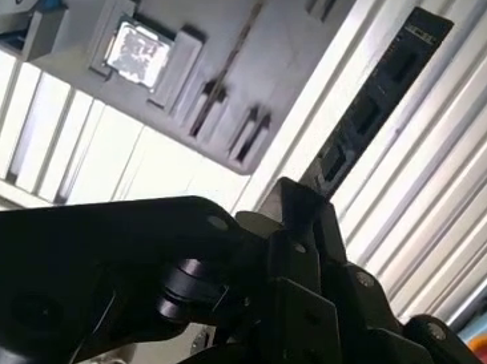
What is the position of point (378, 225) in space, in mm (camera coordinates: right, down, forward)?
(107, 34, 411)

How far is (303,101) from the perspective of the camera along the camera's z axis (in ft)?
1.235

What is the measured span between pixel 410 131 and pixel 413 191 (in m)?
0.048

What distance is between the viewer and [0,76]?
390 mm

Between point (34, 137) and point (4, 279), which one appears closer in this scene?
point (4, 279)

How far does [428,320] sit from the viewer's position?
113 millimetres

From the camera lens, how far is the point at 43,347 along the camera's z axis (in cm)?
6.7

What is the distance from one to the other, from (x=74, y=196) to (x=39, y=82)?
0.294 feet

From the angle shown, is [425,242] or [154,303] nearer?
[154,303]

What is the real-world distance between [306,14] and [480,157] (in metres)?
0.165

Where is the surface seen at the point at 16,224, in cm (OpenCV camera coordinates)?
(-3.7, 0.7, 8.7)

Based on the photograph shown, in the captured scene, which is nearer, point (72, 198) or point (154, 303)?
point (154, 303)

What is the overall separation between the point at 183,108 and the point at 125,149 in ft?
0.199

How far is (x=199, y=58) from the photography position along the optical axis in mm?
363

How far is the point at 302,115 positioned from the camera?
0.381 metres

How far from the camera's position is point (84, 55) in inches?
14.53

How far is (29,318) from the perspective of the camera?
0.071m
